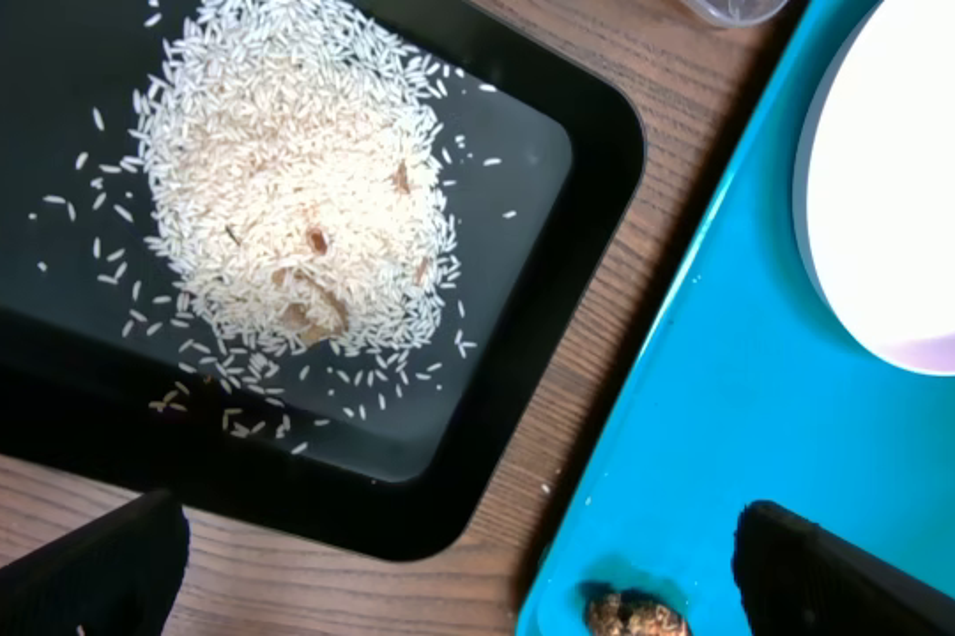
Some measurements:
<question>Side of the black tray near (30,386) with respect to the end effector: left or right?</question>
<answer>left</answer>
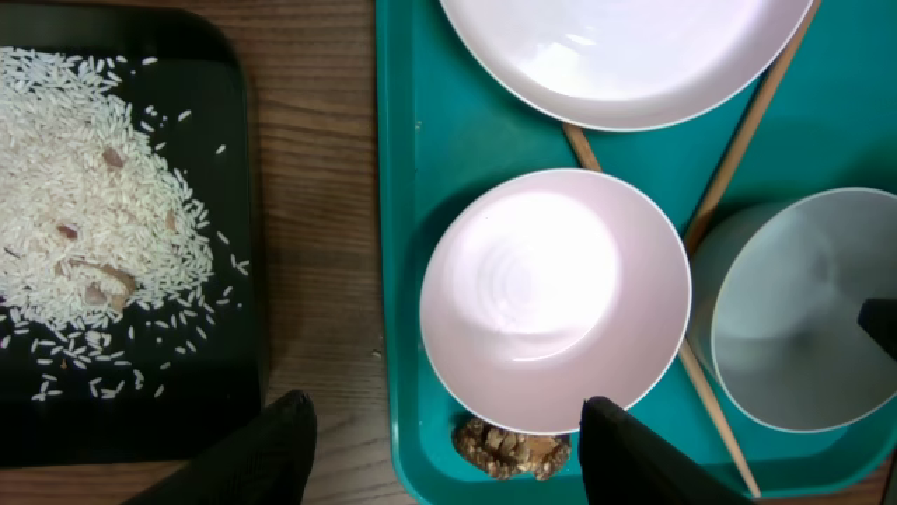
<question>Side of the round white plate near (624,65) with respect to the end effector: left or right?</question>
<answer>right</answer>
